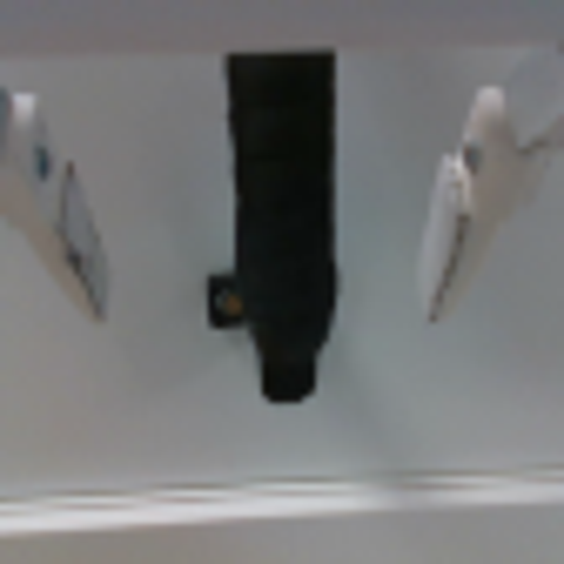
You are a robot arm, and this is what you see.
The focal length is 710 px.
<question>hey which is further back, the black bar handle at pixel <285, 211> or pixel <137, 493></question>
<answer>Pixel <137, 493>.</answer>
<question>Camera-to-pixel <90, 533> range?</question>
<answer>31.2 centimetres.</answer>
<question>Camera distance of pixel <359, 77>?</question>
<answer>25.0 centimetres.</answer>
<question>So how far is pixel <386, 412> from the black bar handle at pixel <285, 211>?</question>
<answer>14.8 centimetres.</answer>
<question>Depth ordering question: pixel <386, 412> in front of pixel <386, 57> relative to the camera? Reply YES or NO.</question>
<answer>NO.</answer>
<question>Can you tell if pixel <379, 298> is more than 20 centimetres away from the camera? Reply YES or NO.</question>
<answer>YES.</answer>
